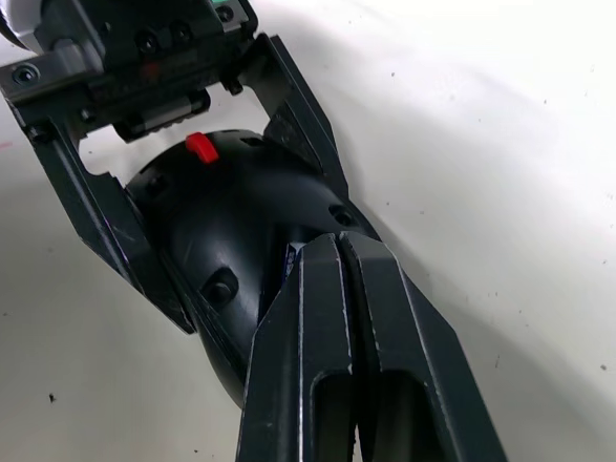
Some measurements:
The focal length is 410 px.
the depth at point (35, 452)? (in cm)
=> That's 9.8 cm.
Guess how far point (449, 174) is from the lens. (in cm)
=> The depth is 15.6 cm.
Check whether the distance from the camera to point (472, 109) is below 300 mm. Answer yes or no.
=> yes
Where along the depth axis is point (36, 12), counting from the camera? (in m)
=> Estimated at 0.118 m.
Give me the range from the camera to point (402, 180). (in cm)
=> It's roughly 15.3 cm from the lens.
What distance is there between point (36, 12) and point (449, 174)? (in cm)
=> Just about 14.6 cm.
